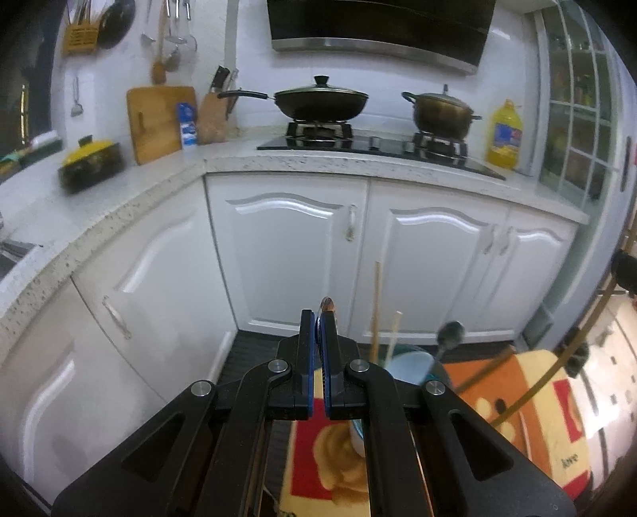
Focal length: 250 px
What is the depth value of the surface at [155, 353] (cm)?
44.4 cm
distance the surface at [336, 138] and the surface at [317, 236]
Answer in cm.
38.9 cm
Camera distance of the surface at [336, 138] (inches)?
31.3 in
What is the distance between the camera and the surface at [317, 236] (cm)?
68.3 cm
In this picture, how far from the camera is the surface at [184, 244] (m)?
0.564 m
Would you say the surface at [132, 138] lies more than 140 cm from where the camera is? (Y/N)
N
